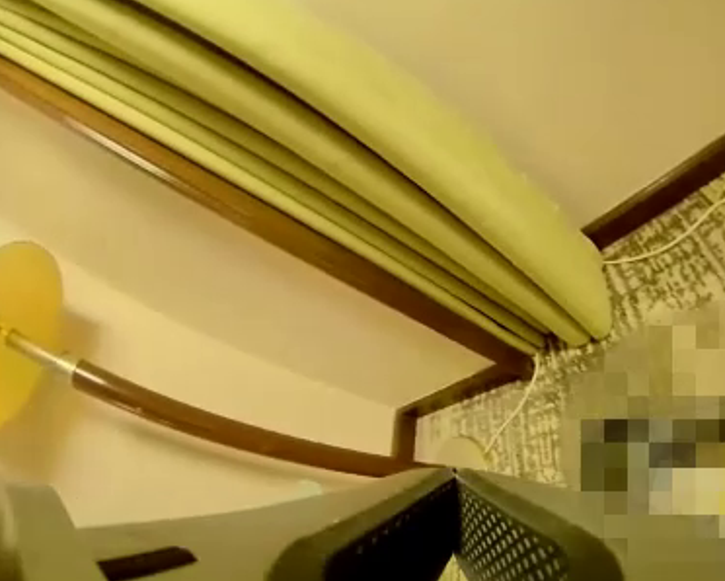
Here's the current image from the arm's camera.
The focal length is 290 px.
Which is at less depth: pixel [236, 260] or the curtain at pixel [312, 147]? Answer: The curtain at pixel [312, 147]
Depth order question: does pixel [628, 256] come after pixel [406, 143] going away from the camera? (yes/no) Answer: Yes
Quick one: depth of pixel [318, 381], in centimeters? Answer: 108.8 cm
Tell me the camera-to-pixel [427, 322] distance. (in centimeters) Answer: 65.7 cm
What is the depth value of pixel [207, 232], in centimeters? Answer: 63.8 cm
